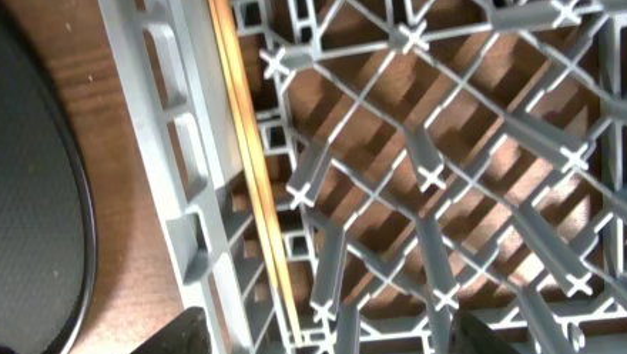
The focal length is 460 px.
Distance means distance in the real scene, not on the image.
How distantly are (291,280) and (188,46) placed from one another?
6.37 inches

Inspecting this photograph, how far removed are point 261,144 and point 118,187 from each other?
0.357ft

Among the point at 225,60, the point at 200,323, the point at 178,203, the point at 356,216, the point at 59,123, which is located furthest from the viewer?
the point at 59,123

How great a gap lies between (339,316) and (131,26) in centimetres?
19.8

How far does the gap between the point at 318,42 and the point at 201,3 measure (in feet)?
0.206

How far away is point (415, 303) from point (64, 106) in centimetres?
25.6

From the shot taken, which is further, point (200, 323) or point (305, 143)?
point (305, 143)

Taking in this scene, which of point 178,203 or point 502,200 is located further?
point 502,200

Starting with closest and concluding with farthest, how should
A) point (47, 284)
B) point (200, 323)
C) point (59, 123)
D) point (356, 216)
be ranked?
point (200, 323)
point (356, 216)
point (59, 123)
point (47, 284)

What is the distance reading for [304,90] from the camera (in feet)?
0.879

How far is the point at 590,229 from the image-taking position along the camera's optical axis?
0.259 m

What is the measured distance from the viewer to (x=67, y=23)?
27.7 cm

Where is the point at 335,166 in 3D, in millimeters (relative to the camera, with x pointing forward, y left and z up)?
(263, -13, 6)

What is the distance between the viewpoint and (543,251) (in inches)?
8.36

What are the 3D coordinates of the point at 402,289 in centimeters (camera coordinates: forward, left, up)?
(28.1, -5.4, -6.7)

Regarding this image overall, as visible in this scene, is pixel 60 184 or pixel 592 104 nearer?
pixel 592 104

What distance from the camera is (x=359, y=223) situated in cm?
28.9

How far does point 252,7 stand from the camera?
0.248 m

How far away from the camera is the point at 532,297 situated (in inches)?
10.46

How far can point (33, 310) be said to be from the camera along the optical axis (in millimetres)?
338

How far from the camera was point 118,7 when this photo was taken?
17.0 cm

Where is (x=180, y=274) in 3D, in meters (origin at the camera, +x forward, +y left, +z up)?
(0.199, 0.056, -0.041)

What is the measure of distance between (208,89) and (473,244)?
181 mm
